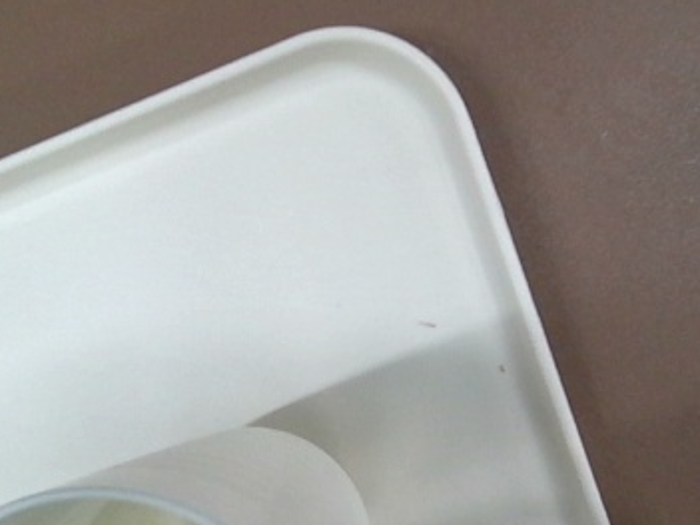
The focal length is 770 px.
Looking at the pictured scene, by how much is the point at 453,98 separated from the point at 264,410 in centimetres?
9.5

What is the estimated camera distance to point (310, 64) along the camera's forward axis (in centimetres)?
20.1

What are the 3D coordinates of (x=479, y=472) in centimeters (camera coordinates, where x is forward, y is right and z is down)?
(19.5, 3.4, 5.4)

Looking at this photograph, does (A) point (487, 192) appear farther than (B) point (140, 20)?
No

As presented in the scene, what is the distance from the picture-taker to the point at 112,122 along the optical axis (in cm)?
20.7

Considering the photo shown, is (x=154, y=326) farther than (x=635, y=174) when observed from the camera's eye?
Yes

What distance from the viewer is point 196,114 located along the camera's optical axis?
0.685 ft

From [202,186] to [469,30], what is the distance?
0.266 feet

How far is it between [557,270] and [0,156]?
15.7 centimetres

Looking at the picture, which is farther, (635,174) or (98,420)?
(98,420)

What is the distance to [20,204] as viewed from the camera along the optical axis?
222 mm

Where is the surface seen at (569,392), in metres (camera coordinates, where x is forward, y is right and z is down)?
(0.195, 0.057, 0.034)

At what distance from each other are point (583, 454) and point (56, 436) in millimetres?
145

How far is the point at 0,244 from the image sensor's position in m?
0.224

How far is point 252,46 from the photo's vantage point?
212mm

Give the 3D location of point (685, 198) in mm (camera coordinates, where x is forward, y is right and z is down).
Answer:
(190, 84, -16)

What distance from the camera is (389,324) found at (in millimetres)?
200

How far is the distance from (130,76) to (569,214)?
12.4cm

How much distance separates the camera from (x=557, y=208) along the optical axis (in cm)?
19.6

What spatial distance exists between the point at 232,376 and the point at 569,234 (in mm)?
97

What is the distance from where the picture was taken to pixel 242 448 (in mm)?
180
